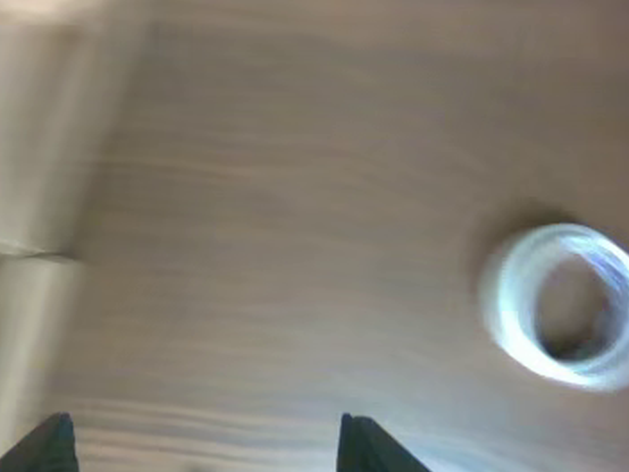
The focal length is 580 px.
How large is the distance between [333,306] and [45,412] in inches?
7.35

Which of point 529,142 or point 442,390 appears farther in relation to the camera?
point 529,142

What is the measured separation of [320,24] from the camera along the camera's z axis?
0.386 m

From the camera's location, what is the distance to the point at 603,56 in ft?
1.422

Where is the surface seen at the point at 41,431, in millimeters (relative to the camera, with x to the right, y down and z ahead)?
(-39, 28, 78)

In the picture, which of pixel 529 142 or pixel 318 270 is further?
pixel 529 142

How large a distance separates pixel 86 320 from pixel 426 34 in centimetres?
28.9

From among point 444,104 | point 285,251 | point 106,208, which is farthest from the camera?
point 444,104

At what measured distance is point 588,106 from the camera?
428mm

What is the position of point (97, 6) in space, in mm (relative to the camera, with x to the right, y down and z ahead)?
(-138, -147, 350)

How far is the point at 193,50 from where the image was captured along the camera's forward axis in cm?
36.4

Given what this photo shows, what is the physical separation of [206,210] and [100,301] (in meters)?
0.086

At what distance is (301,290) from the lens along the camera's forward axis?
368mm

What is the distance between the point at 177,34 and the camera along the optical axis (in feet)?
1.187

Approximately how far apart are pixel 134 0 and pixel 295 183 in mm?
157

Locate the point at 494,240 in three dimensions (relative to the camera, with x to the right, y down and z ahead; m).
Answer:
(0.113, 0.003, 0.402)

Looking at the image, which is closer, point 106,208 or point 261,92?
point 106,208

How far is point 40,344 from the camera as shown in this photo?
326mm

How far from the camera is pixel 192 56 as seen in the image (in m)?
0.363

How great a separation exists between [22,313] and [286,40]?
240mm

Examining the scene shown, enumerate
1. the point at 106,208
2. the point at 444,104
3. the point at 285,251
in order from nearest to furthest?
the point at 106,208, the point at 285,251, the point at 444,104

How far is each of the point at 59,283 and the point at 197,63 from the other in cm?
16.3

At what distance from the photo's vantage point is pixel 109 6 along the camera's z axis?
35.2 centimetres
